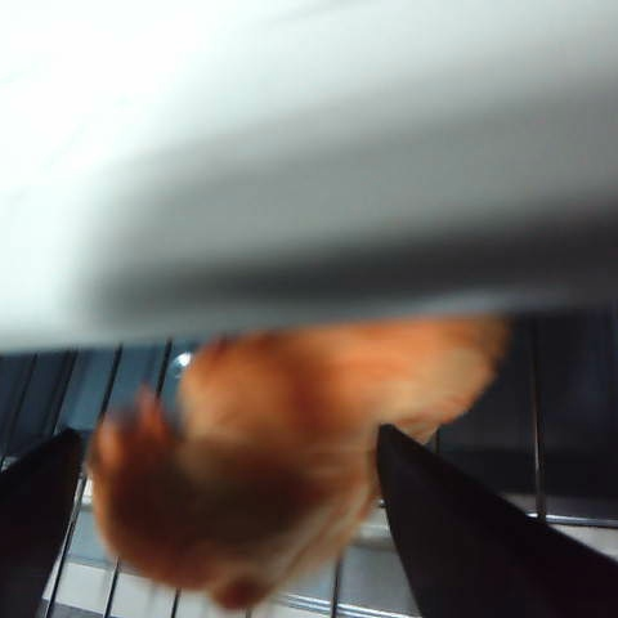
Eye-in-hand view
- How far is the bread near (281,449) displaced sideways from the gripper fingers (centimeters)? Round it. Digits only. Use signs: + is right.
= 1
